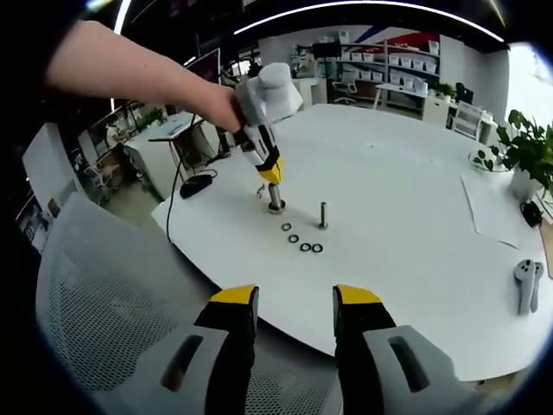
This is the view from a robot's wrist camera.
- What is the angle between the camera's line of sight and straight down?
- 48 deg.
